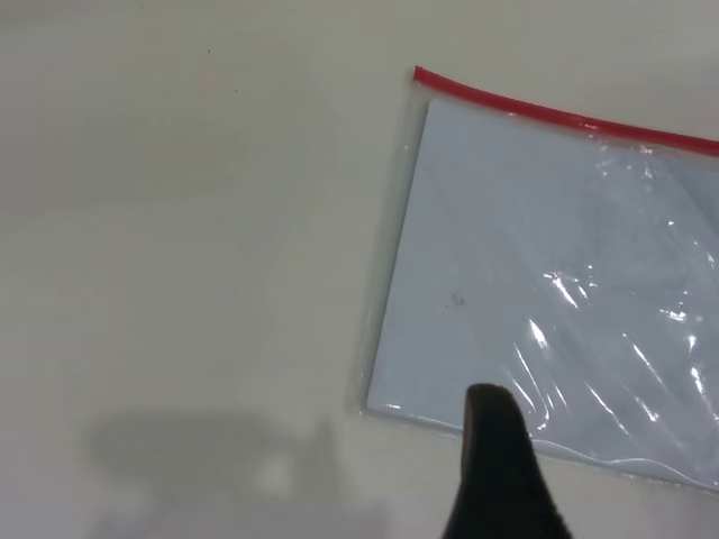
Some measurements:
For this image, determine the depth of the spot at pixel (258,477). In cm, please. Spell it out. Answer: thirty-nine centimetres
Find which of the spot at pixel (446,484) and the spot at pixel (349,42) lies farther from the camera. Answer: the spot at pixel (349,42)
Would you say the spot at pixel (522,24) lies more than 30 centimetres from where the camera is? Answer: yes
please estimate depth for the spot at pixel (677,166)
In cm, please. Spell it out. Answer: forty-eight centimetres
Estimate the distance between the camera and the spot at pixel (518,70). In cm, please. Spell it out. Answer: forty-nine centimetres
